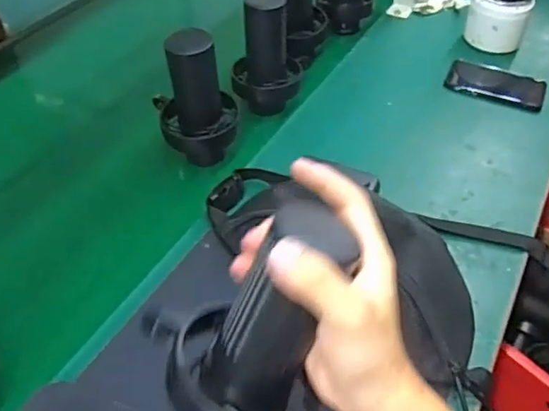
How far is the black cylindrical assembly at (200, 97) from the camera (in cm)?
67.6
